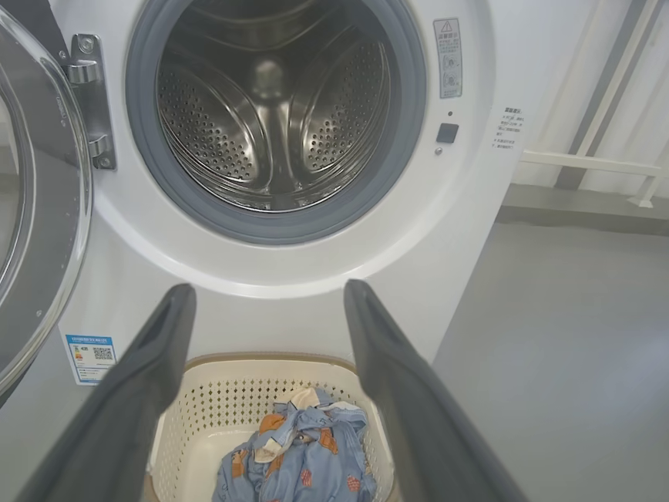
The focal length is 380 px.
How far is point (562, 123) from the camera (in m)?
1.267
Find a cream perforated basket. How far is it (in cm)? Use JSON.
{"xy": [233, 387], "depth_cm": 54.8}
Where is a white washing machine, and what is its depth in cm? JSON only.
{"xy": [298, 200], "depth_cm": 51.6}
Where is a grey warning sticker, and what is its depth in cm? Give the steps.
Pixel: (445, 27)
Edges: (445, 18), (452, 97)
Size in pixels = √((452 − 445)² + (97 − 18)²) = 79 px
Actual size ≈ 8.1 cm
Distance from the camera = focal length × actual size ÷ size in pixels = 380 × 8.1 ÷ 79 = 39.0 cm
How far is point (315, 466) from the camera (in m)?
0.430
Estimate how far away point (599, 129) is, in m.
1.271
